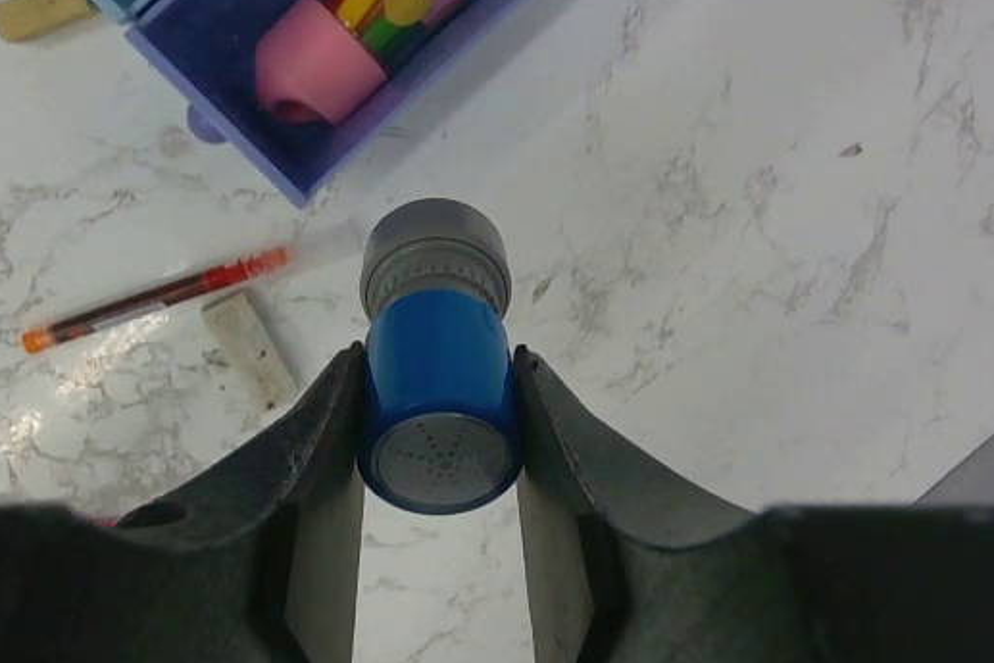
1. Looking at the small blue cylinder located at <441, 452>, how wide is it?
2.4 centimeters
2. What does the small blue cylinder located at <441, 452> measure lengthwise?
4.0 centimeters
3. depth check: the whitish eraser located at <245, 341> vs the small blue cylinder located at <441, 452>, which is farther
the whitish eraser
